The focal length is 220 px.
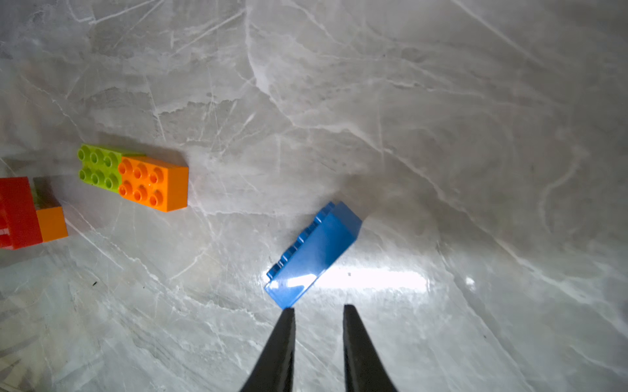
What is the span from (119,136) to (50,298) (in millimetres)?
243

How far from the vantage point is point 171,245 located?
7.79 inches

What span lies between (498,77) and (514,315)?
122mm

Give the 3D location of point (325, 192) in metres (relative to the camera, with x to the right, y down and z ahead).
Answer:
(0.009, -0.002, 0.147)

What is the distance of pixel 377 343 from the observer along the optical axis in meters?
0.152

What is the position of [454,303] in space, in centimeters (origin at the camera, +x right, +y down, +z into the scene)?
(8.6, 6.2, 13.3)

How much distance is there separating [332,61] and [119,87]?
186mm

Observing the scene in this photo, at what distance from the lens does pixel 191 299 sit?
0.200 meters

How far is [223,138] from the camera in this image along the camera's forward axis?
165 millimetres

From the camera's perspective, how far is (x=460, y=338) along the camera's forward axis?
0.444 ft

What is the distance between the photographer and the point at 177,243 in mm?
195

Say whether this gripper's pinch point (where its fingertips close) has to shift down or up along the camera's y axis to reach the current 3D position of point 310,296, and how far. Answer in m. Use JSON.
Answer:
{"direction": "down", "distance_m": 0.019}

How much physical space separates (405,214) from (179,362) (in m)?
0.251

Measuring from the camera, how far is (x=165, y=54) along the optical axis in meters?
0.169

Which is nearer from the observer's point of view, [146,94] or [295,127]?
[295,127]

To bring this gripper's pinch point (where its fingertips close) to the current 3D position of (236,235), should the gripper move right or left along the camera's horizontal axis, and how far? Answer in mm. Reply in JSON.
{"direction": "left", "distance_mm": 61}

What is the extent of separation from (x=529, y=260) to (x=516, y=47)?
0.102 m

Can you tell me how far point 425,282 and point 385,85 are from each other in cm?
11.3

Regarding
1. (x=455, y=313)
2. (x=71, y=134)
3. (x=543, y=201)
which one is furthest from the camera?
(x=71, y=134)

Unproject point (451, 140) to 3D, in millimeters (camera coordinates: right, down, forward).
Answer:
(77, -28, 121)

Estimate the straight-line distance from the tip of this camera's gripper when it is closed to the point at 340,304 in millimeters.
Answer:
67

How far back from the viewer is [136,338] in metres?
0.234

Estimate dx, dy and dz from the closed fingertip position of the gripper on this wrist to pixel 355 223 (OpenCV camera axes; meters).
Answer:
(0.025, -0.035, 0.035)

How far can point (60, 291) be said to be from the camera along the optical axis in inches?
10.44

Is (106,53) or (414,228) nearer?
(414,228)

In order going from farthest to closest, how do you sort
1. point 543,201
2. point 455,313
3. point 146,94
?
point 146,94 → point 455,313 → point 543,201
